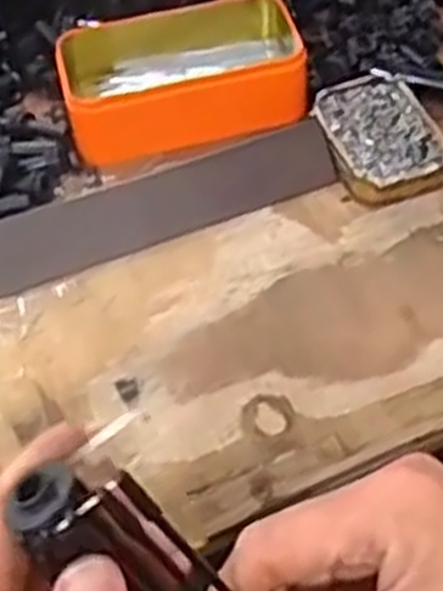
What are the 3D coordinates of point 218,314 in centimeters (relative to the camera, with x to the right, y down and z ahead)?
(-0.1, 0.9, 50.6)

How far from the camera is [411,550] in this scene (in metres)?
0.280

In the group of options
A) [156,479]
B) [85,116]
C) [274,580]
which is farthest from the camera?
[85,116]

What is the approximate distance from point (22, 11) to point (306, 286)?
275 mm

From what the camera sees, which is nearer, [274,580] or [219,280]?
[274,580]

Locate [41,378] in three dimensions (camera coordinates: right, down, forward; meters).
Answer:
(-0.088, 0.040, 0.487)

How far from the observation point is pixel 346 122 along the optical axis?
1.831ft

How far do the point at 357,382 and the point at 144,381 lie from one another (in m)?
0.105

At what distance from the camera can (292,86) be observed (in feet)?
1.864

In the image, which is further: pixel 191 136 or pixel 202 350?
pixel 191 136

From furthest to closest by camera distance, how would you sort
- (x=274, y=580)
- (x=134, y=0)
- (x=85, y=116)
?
1. (x=134, y=0)
2. (x=85, y=116)
3. (x=274, y=580)

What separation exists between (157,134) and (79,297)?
11.8 centimetres

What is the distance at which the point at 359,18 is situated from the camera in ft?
1.964

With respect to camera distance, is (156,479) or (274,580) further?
(156,479)

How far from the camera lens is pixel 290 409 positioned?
1.533 feet

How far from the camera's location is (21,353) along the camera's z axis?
497 mm

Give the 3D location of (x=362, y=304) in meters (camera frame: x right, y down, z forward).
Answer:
(0.073, 0.004, 0.502)

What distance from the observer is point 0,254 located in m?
0.521

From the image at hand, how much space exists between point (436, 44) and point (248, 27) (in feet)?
0.401

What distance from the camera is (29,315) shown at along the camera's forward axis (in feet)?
1.679

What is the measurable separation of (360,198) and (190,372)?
0.453 feet

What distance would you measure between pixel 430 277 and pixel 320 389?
90 mm

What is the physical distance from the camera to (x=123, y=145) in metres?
0.574
